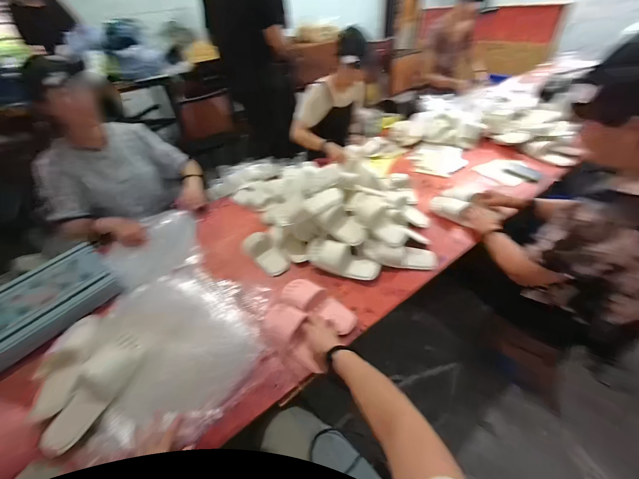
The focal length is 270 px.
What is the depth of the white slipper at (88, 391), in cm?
66.3
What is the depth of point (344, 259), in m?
0.86
